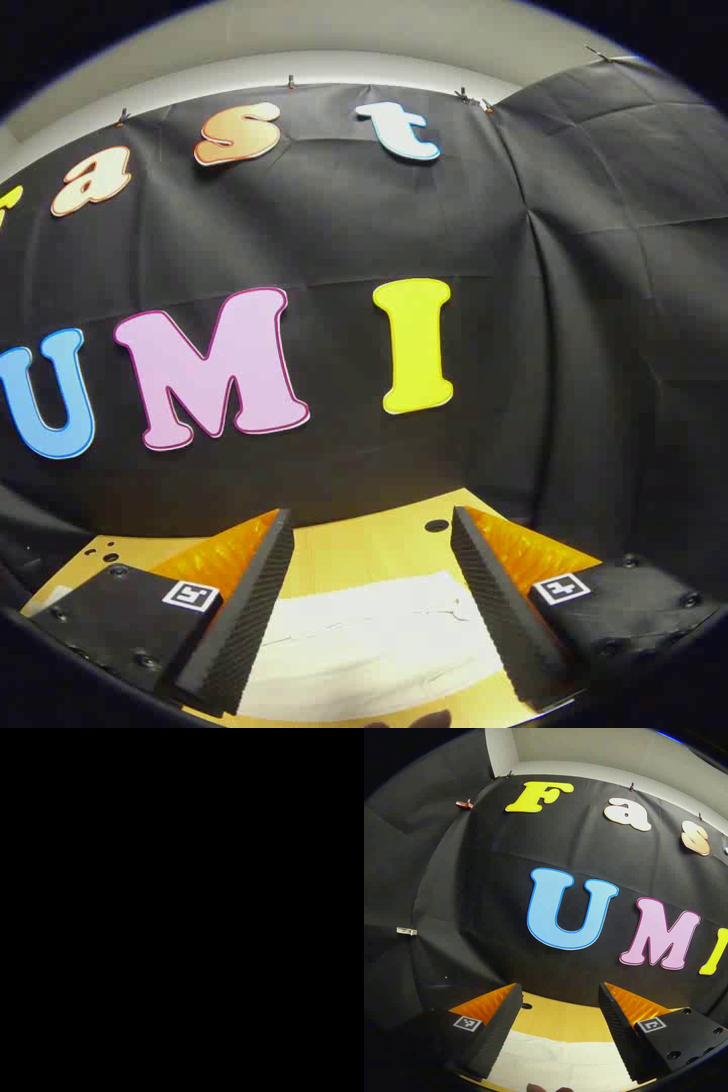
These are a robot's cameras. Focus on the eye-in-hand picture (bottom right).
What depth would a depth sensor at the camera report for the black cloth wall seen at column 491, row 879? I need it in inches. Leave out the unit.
25.6
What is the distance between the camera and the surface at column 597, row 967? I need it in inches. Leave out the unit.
23.7
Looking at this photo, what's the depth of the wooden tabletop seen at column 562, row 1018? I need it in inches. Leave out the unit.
21.8
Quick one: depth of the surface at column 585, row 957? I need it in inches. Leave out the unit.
23.8
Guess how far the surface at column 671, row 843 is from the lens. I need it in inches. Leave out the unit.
21.3
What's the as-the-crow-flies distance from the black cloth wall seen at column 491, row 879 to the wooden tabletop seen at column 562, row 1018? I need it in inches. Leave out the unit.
29.5
